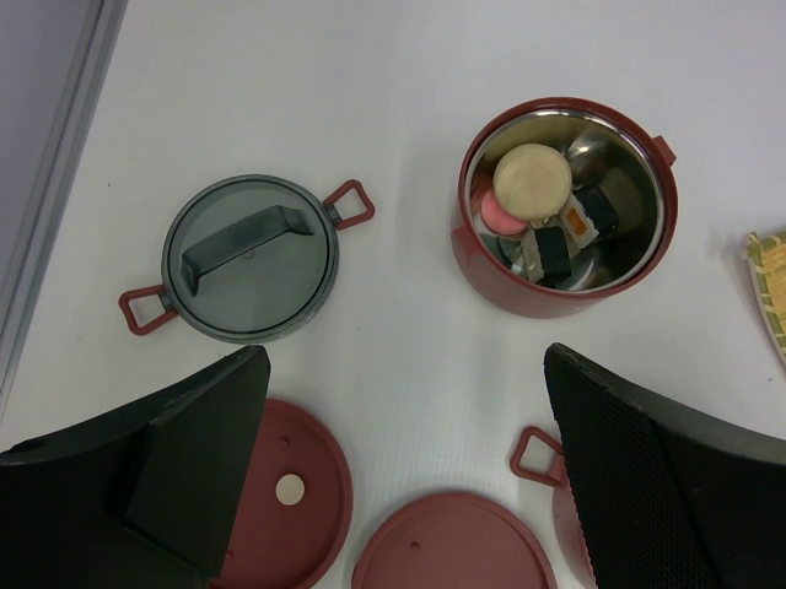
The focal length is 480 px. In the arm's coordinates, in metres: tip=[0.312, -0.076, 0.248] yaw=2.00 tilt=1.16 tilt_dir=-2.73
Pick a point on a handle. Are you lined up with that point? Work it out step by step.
Handle: at (342, 223)
Spot straight below the gripper: (400, 404)
Offset right in the picture ≈ -0.048 m
Offset up in the picture ≈ 0.147 m
Picture right, in the arm's axes = (cos(yaw), sin(yaw)) = (cos(2.00), sin(2.00)) = (-0.416, 0.909)
Picture up, in the arm's axes = (-sin(yaw), cos(yaw)) = (-0.909, -0.416)
Move = offset right × picture right + offset up × picture up = -0.048 × (-0.416, 0.909) + 0.147 × (-0.909, -0.416) = (-0.114, -0.105) m
New position = tip + move = (0.312, -0.076) + (-0.114, -0.105) = (0.198, -0.181) m
Distance to move = √((-0.114)² + (-0.105)²) = 0.155 m
Lined up (within 0.02 m)? 0.155 ≥ 0.02, so no
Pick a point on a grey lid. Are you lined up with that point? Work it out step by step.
Grey lid: at (249, 264)
Spot straight below the gripper: (400, 404)
Offset right in the picture ≈ -0.121 m
Offset up in the picture ≈ 0.110 m
Picture right, in the arm's axes = (cos(yaw), sin(yaw)) = (cos(2.00), sin(2.00)) = (-0.416, 0.909)
Picture up, in the arm's axes = (-sin(yaw), cos(yaw)) = (-0.909, -0.416)
Move = offset right × picture right + offset up × picture up = -0.121 × (-0.416, 0.909) + 0.110 × (-0.909, -0.416) = (-0.050, -0.156) m
New position = tip + move = (0.312, -0.076) + (-0.050, -0.156) = (0.262, -0.232) m
Distance to move = √((-0.050)² + (-0.156)²) = 0.164 m
Lined up (within 0.02 m)? 0.164 ≥ 0.02, so no
